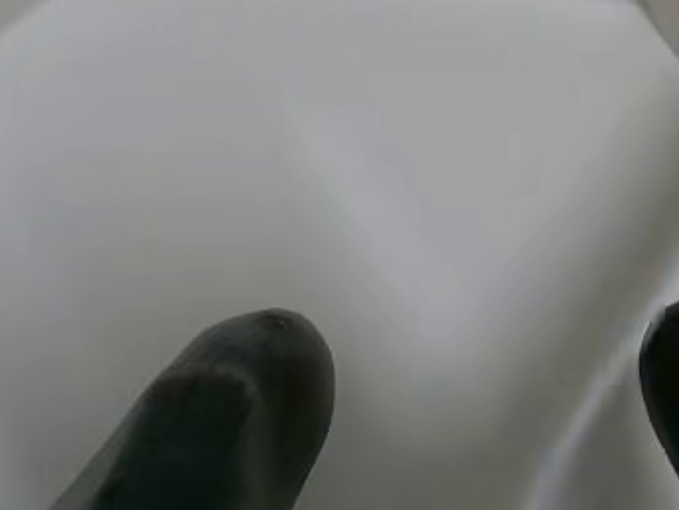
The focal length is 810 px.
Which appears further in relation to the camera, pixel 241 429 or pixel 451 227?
pixel 451 227

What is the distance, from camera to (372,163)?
15.7 centimetres

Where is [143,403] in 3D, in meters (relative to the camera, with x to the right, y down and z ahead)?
(-0.018, 0.014, 0.075)

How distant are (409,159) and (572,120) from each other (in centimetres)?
3.5

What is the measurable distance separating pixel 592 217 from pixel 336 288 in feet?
0.160

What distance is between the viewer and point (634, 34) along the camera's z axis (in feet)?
0.572

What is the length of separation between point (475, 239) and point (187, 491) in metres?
0.091

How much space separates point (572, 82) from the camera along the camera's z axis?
168 mm

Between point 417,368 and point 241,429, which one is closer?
point 241,429

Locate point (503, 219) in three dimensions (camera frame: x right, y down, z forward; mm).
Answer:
(30, -7, 146)

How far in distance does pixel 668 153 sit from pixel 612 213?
20 mm

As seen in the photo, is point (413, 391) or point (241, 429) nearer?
point (241, 429)

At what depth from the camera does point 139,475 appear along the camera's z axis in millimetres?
64

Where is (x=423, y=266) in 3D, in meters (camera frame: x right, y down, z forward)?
(0.015, 0.002, 0.141)

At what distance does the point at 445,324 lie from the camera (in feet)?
0.434

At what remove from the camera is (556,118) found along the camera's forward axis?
0.162m

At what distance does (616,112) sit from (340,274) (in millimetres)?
68

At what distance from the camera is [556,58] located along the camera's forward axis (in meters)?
0.172

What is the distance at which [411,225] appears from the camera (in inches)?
5.79

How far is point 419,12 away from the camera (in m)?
0.183

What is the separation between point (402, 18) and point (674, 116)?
6.3 centimetres
